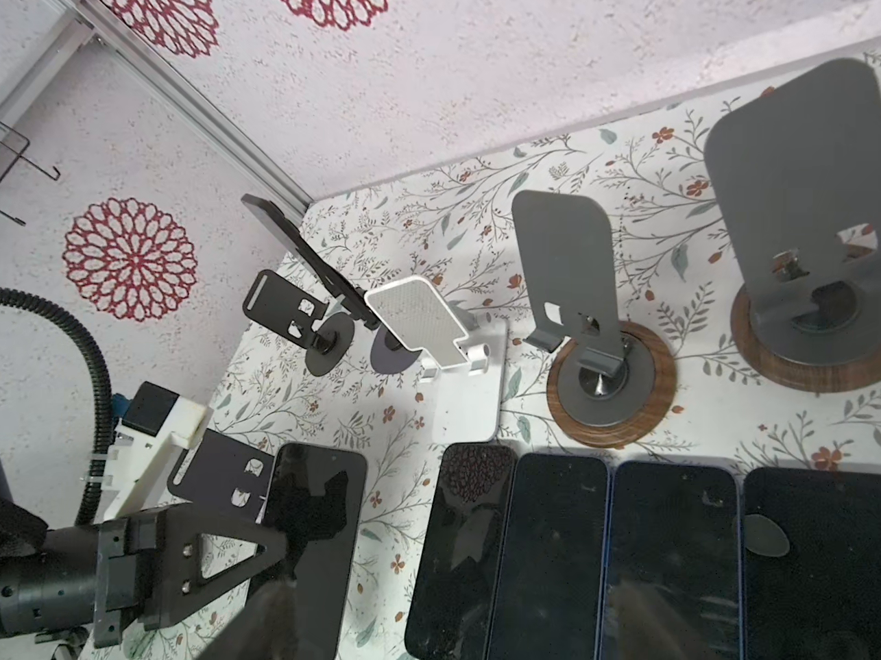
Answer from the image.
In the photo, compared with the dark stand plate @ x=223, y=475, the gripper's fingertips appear lower.
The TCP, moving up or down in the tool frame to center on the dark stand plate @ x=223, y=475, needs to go 0.200 m down.
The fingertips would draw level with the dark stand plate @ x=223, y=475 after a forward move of 0.268 m.
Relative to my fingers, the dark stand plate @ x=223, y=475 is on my left.
